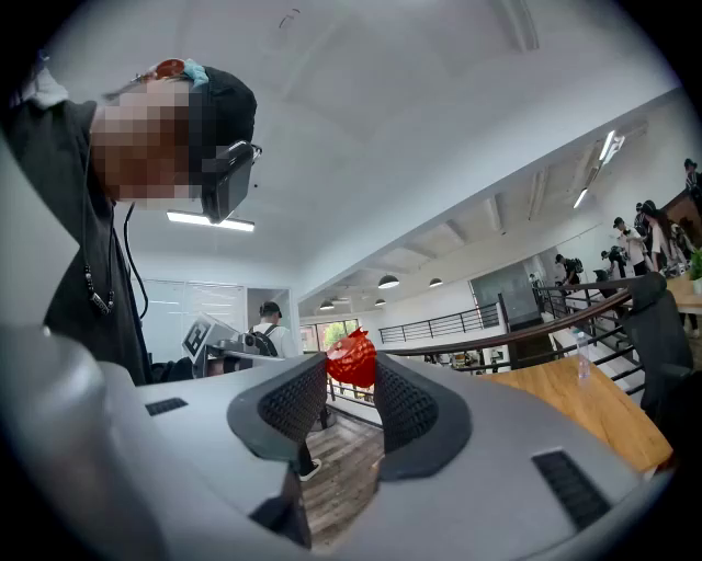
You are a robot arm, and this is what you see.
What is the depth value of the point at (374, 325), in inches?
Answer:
304.7 inches or so.
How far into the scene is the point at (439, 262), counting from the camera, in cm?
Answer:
I'd say 574.4 centimeters.
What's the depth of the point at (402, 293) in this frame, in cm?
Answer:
I'd estimate 689.4 centimeters.
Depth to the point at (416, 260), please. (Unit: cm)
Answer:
Maybe 545.8 centimeters.
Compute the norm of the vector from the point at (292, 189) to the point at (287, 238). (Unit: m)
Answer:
Straight line: 1.211 meters.
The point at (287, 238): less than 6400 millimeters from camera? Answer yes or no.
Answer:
yes
